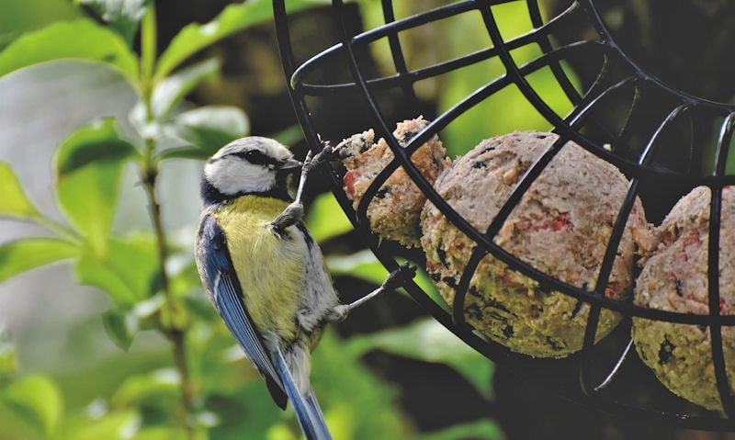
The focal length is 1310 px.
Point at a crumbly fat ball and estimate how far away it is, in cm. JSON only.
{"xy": [534, 238], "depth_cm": 36.5}
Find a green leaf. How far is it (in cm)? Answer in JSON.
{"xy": [433, 350], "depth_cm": 47.5}
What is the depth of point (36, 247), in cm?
46.9
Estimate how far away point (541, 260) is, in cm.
36.4
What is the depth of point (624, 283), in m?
0.37
